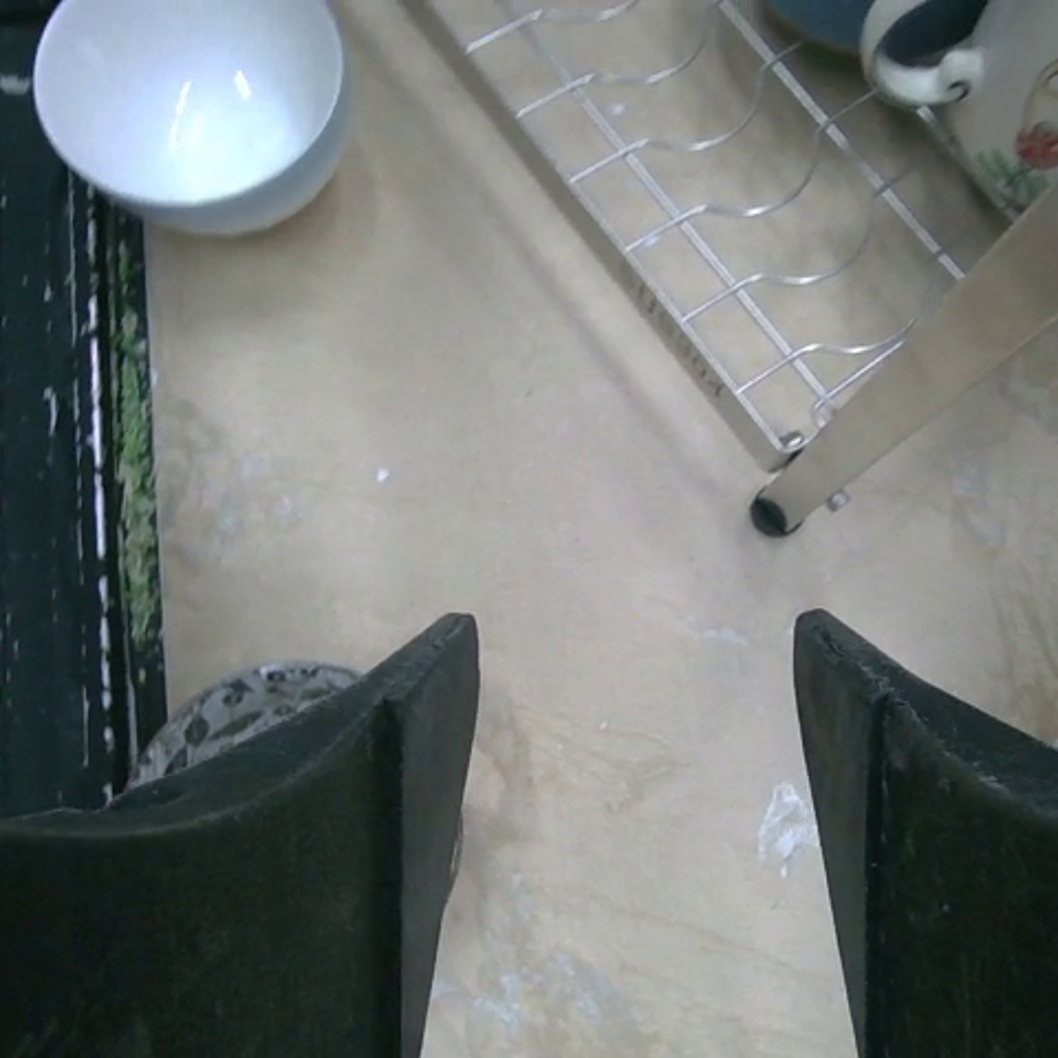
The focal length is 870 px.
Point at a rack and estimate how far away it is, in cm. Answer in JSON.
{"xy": [781, 219], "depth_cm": 41.2}
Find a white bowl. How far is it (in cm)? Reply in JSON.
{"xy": [197, 111], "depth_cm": 38.9}
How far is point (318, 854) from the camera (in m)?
0.080
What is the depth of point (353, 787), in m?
0.090
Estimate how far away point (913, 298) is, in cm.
40.8
